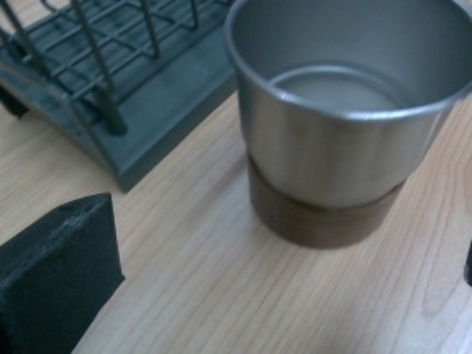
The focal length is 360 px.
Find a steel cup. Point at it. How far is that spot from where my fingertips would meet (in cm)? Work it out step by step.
Where the fingertips would meet: at (289, 220), depth ~ 11.4 cm
Steel cup: at (346, 123), depth ~ 8.9 cm
Forward = object depth - fingertip depth = 8.9 - 11.4 = -2.5 cm
Right of the fingertips ~ 1.2 cm
Down from the fingertips ~ -2.6 cm
Total distance = sqrt(forward**2 + right**2 + down**2) = sqrt((-2.5)**2 + 1.2**2 + (-2.6)**2) = 3.8 cm
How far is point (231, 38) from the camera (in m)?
0.11
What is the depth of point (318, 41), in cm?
14.9
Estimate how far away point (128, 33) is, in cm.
19.1
